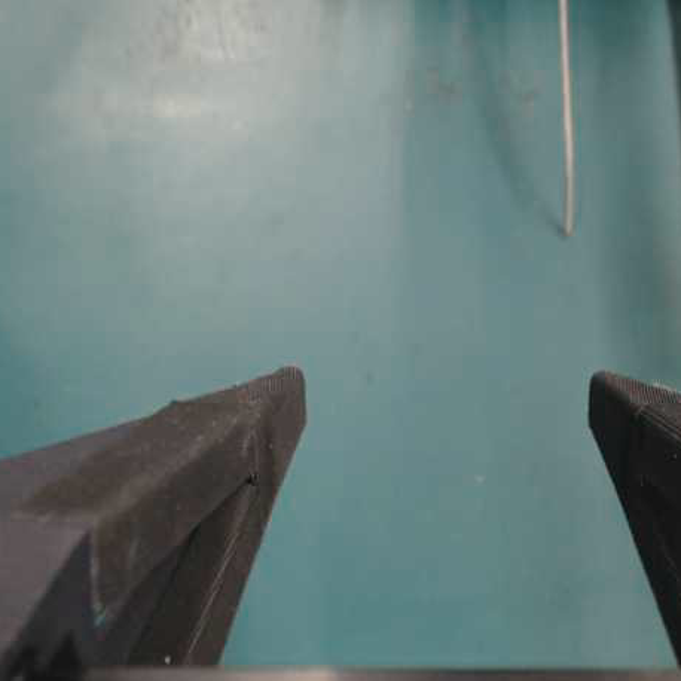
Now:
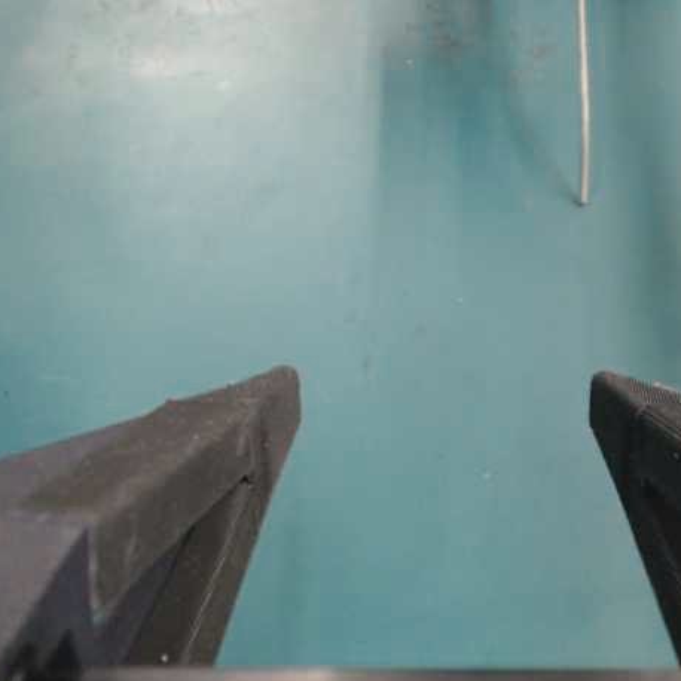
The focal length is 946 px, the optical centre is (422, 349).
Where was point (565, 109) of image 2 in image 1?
[552, 149]
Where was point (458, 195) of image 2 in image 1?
[454, 225]
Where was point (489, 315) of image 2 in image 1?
[482, 333]
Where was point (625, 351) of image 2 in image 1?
[606, 366]
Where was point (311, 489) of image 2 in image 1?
[318, 488]
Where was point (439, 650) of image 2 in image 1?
[435, 634]
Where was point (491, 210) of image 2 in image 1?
[484, 238]
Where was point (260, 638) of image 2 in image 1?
[270, 623]
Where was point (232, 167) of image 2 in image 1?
[246, 197]
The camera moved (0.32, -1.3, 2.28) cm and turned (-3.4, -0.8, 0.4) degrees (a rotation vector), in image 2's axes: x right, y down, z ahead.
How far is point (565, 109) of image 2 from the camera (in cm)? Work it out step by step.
Same point in image 1: (552, 149)
Lens distortion: small
With the camera's turn undone = (552, 149) rotated by (3.4, 0.8, -0.4) degrees = (566, 88)
Parallax in y = 88 - 109 = -21 px
Pixels from centre = 88 - 349 = -261 px
Depth = (focal length * move down - pixels from centre * move ahead) / parallax = (946 * (-1.3) - (-261) * 2.28) / (-21) = (-1229.8 - (-595.08)) / (-21) = -634.72 / (-21) = 30.2 cm
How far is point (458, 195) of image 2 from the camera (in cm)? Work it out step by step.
Same point in image 1: (454, 225)
Lens distortion: small
With the camera's turn undone = (454, 225) rotated by (3.4, 0.8, -0.4) degrees = (467, 167)
Parallax in y = 167 - 195 = -28 px
Pixels from centre = 167 - 349 = -182 px
Depth = (focal length * move down - pixels from centre * move ahead) / parallax = (946 * (-1.3) - (-182) * 2.28) / (-28) = (-1229.8 - (-414.96)) / (-28) = -814.84 / (-28) = 29.1 cm
